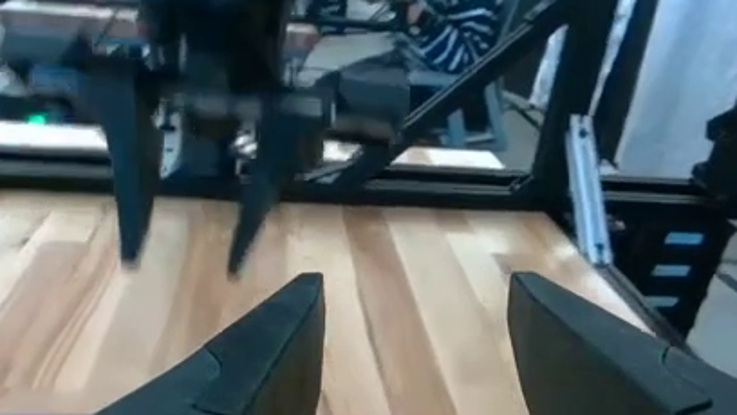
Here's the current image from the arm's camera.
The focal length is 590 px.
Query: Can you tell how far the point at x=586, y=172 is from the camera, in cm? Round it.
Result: Maybe 58cm.
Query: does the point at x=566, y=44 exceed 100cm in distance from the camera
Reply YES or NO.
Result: NO
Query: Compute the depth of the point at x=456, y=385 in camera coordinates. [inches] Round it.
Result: 15in.
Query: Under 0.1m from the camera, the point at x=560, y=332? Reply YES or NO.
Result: YES
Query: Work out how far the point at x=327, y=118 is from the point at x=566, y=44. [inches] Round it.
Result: About 15in apart.
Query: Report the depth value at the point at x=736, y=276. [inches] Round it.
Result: About 91in from the camera.
